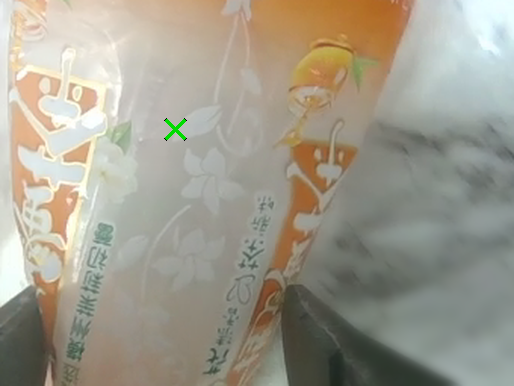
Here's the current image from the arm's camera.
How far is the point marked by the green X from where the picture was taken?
About 4.3 inches
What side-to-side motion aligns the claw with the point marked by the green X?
Right 0.1 inches
